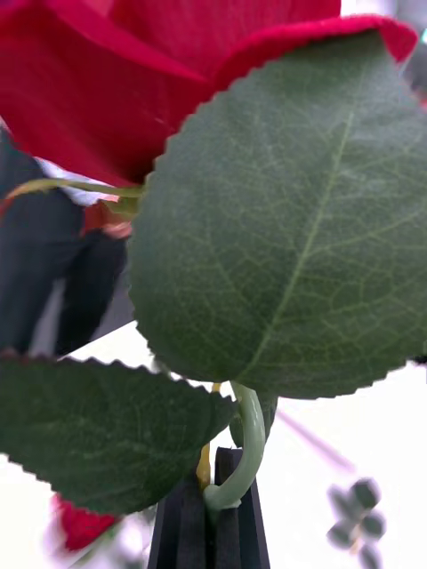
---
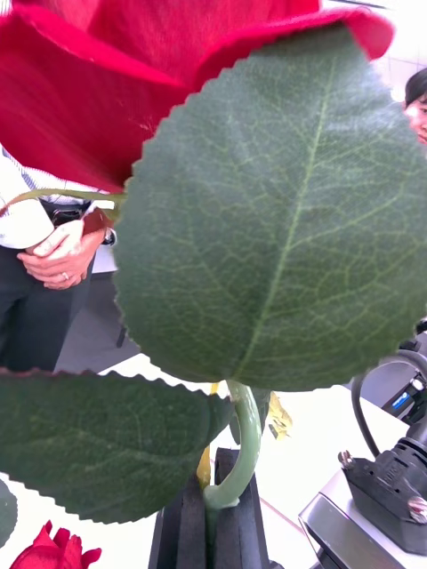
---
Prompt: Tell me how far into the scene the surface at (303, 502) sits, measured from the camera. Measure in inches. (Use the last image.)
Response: Its depth is about 20.8 in.

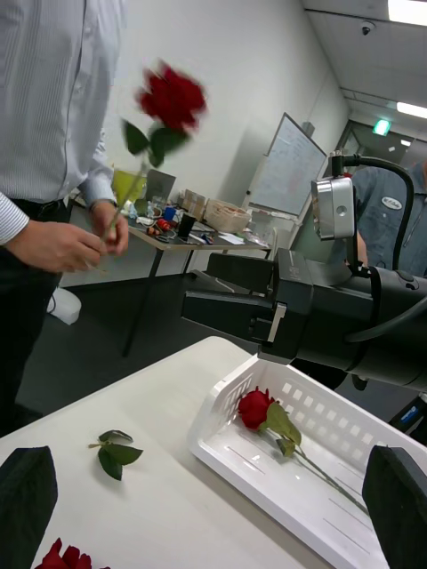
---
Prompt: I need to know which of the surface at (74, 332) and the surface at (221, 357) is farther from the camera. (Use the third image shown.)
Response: The surface at (74, 332).

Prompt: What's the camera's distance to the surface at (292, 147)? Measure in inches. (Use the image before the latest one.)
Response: About 2.5 in from the camera.

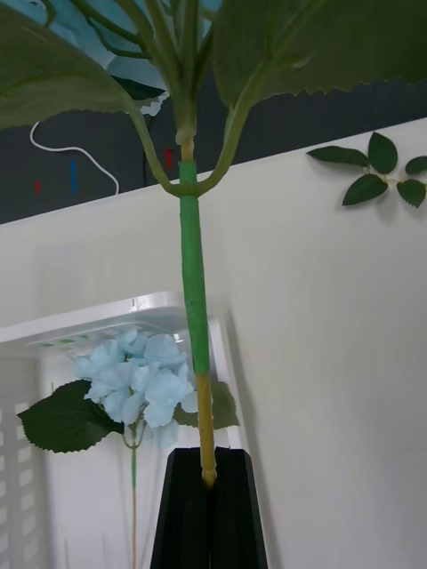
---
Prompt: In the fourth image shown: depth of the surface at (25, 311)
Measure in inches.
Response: That's 18.6 in.

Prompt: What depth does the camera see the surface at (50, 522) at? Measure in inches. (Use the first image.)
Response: Roughly 15.8 in.

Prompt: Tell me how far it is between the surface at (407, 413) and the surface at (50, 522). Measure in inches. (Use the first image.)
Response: I get 29.6 in.

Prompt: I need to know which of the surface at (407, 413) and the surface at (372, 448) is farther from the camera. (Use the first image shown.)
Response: My answer is the surface at (407, 413).

